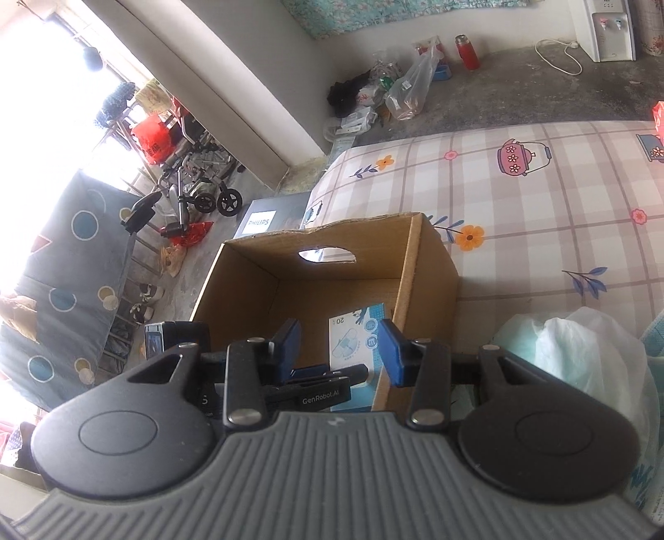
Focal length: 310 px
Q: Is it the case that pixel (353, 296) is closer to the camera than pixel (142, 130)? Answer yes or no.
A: yes
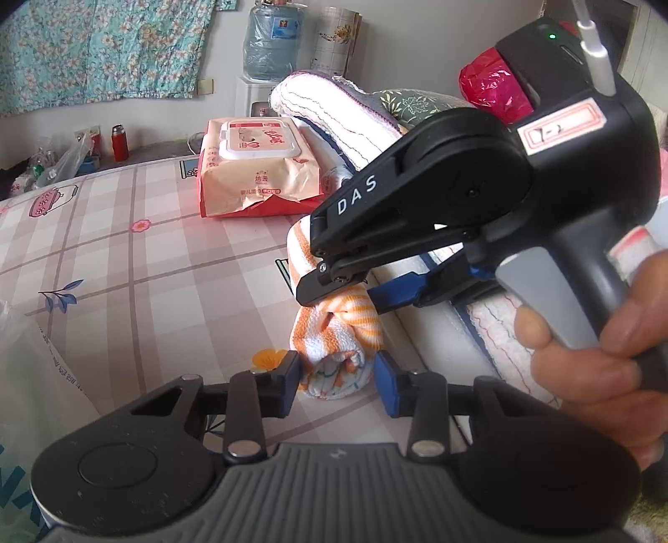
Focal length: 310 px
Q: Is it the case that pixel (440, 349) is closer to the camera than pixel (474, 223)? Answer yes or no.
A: no
